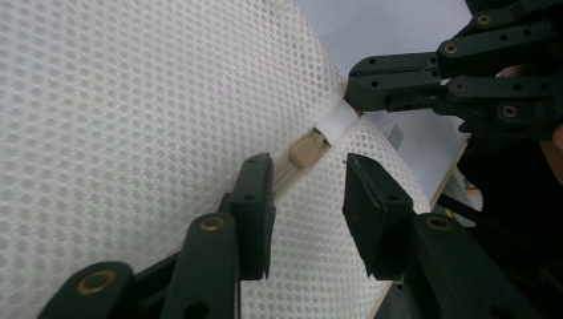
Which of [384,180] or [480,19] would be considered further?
[480,19]

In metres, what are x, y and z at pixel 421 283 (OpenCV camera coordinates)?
(0.031, 0.028, 0.064)

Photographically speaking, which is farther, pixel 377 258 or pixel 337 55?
pixel 337 55

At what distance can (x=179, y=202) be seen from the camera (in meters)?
0.106

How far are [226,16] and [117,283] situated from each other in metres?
0.111

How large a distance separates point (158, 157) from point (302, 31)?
0.085m

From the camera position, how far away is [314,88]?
0.137m

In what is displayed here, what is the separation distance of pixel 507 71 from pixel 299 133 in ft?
0.370

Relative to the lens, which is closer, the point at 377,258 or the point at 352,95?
the point at 377,258

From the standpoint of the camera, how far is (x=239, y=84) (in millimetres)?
124

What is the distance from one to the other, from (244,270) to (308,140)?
0.072 meters

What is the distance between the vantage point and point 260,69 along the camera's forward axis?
128mm

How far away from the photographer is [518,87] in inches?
5.03

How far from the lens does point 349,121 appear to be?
5.63 inches

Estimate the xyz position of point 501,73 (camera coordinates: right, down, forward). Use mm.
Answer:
(113, -44, 147)

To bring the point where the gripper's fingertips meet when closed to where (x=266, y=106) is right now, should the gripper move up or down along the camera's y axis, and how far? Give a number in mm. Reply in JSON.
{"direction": "up", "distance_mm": 31}

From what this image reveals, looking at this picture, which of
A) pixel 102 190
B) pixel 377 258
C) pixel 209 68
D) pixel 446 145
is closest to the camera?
pixel 377 258

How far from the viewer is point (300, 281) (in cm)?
12.2

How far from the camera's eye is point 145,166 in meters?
0.102

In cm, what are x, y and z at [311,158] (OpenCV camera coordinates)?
(1.3, 0.0, 13.1)

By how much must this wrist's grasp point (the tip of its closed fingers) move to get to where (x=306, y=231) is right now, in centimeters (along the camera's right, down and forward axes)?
(0.1, 2.4, 1.2)

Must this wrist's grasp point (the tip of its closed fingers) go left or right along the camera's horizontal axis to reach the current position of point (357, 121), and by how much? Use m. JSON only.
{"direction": "right", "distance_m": 0.029}

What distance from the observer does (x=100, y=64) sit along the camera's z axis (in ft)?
0.325

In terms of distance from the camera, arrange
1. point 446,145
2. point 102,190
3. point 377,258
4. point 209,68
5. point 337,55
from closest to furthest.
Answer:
1. point 377,258
2. point 102,190
3. point 209,68
4. point 337,55
5. point 446,145

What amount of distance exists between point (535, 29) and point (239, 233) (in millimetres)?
154

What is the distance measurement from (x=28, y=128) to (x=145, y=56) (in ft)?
0.145

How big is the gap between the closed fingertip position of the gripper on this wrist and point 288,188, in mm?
14
